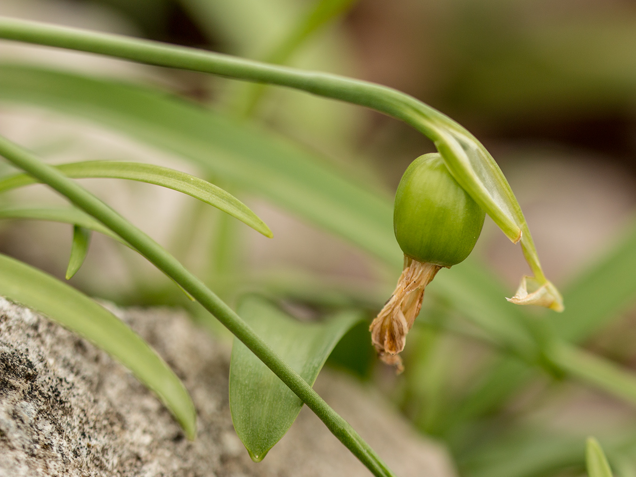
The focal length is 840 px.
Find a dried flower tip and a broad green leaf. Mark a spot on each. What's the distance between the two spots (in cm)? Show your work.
Dried flower tip: at (401, 310), depth ≈ 10.6 cm
Broad green leaf: at (264, 386), depth ≈ 10.9 cm
Gap in the image plane ≈ 2.0 cm
Depth gap = 10.9 - 10.6 = 0.3 cm
Straight-line distance = √(gap in the image plane² + depth gap²) = √(2.0² + 0.3²) = 2.0 cm
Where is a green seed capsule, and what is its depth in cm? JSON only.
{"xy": [424, 246], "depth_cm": 9.9}
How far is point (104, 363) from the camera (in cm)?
12.7
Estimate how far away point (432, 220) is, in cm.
9.8
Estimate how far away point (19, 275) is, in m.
0.113
